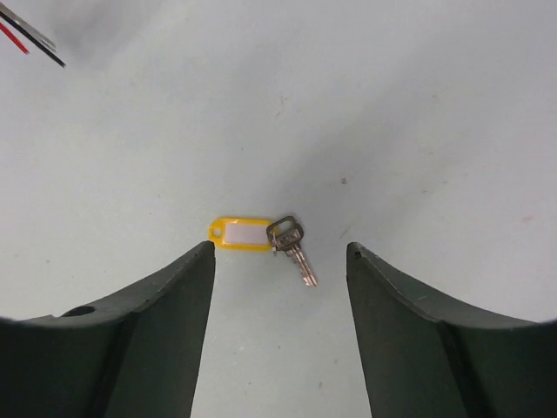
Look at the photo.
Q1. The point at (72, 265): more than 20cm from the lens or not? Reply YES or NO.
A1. YES

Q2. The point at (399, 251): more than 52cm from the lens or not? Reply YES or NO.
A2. NO

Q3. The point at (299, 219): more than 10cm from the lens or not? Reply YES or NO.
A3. YES

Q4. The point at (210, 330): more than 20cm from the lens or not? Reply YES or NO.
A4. YES

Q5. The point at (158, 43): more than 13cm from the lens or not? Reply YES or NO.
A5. YES

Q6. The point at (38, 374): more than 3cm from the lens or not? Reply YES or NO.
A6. YES

